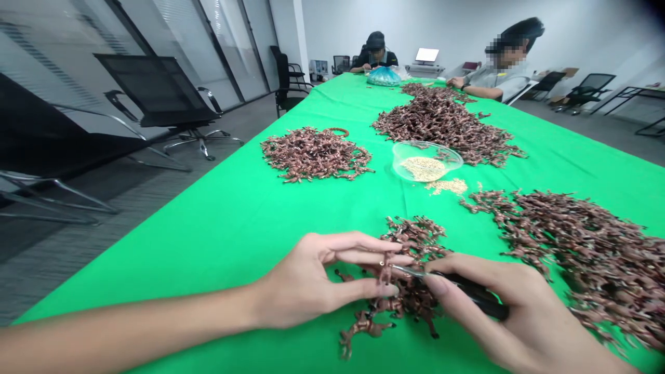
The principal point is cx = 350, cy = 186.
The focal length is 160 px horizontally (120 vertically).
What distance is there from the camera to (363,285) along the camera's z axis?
0.142 metres

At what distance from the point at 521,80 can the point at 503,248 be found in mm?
1649

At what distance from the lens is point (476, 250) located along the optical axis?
0.235 metres

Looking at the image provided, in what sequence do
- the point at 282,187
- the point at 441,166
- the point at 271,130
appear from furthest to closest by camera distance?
the point at 271,130
the point at 441,166
the point at 282,187

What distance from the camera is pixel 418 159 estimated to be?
394mm

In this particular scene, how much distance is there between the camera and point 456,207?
0.302 meters

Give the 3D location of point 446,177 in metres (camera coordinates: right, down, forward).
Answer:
(0.218, -0.026, 0.373)

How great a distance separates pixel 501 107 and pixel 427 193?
45.69 inches

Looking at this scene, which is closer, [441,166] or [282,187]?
[282,187]

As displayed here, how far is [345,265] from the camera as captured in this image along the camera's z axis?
20.5cm

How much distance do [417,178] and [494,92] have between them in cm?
140.9

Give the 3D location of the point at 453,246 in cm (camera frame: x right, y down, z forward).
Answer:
(14.8, 11.6, 23.7)

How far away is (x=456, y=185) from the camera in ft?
1.145

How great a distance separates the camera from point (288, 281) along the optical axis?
0.133 metres

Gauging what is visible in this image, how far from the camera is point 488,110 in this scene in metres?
0.897

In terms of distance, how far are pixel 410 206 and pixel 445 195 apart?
0.090 metres

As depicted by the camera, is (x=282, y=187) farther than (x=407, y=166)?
No

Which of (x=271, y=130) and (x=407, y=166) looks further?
(x=271, y=130)

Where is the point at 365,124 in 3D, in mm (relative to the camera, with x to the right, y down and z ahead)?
(53, -301, 600)

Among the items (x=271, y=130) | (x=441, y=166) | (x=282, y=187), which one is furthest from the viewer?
(x=271, y=130)

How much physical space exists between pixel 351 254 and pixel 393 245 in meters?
0.041

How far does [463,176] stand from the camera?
384mm

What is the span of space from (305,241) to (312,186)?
0.625ft
